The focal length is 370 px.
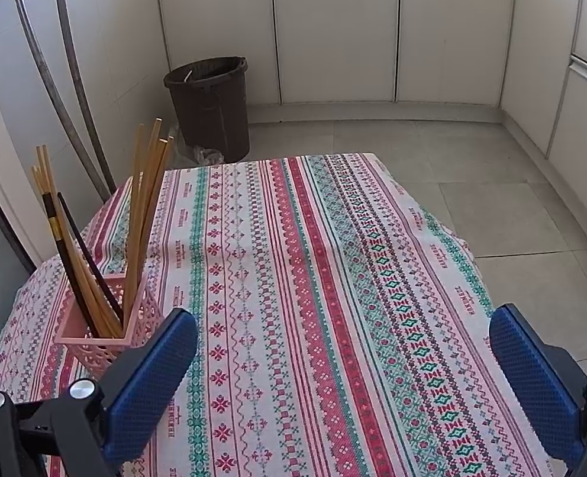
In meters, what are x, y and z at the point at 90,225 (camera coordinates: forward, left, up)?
(0.561, 0.353, 0.015)

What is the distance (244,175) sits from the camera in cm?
56.6

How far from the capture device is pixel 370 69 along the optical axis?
1.10 metres

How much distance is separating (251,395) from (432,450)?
16.5cm

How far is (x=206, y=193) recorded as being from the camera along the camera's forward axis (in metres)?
0.54

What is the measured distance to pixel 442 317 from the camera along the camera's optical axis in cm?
34.6

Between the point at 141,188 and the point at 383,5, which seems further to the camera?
the point at 383,5

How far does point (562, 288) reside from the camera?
62.6cm

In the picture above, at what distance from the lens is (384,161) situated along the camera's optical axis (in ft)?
3.46

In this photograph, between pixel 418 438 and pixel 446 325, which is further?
pixel 446 325

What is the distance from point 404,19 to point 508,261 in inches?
31.78

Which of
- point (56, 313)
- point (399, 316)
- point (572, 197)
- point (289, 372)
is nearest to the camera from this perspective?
point (289, 372)

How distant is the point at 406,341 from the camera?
1.093 feet

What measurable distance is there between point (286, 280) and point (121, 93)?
2.665 ft

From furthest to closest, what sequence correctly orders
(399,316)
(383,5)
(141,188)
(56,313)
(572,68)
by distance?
1. (383,5)
2. (572,68)
3. (56,313)
4. (399,316)
5. (141,188)

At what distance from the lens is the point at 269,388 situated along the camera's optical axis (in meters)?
0.31

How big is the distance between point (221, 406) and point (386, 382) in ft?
0.50

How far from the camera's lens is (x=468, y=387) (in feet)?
0.93

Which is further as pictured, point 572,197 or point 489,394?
point 572,197

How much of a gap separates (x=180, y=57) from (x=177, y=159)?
39.8 cm

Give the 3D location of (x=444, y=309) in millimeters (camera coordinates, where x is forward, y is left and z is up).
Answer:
(353, -154, -76)

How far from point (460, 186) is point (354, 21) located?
24.20 inches

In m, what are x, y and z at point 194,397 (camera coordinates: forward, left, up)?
(0.313, 0.096, -0.149)
